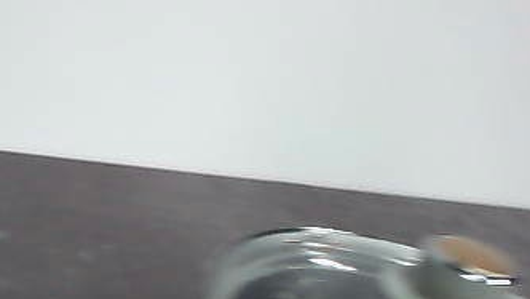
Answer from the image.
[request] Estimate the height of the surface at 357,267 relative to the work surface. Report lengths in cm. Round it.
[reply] Measured up from the work surface, the surface at 357,267 is at 13 cm.
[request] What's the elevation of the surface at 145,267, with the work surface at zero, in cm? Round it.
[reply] The surface at 145,267 is 0 cm above the work surface.
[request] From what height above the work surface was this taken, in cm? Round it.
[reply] The lens's height over the work surface is 33 cm.
